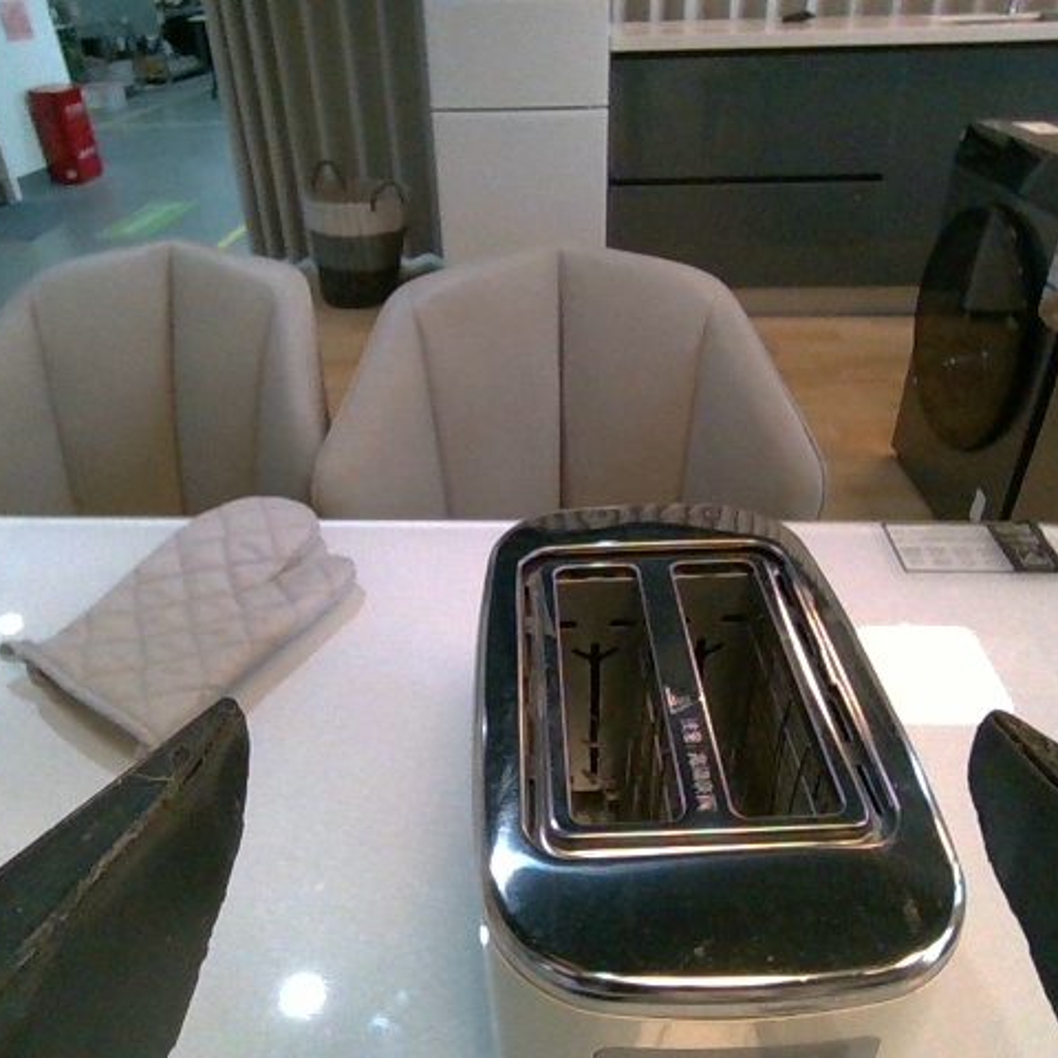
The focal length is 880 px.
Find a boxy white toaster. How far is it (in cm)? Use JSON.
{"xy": [713, 937], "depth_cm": 25.0}
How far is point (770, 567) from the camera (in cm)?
40.4
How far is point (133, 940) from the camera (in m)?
0.076
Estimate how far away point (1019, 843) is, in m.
0.091
